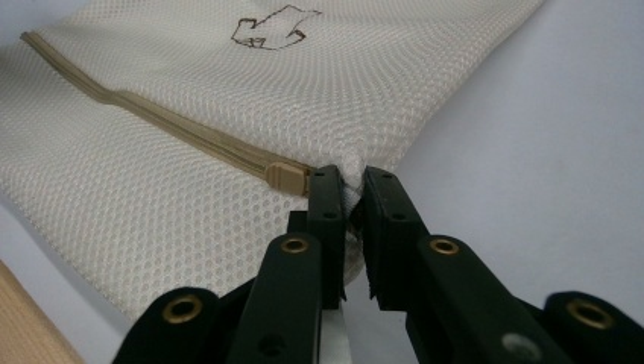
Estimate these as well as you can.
Input: Does the surface at (287,272) lie farther from the camera than the surface at (495,137)?
A. No B. Yes
Output: A
Input: Which one is farther, camera-wise: the surface at (397,237) or the surface at (480,131)?
A. the surface at (397,237) B. the surface at (480,131)
Output: B
Input: So how far away from us is the surface at (626,211) in this picture?
A. 64 millimeters B. 149 millimeters C. 97 millimeters D. 229 millimeters
Output: B
Input: Tell me the distance from the viewpoint to the surface at (383,25).
A. 401 millimeters B. 217 millimeters
Output: B
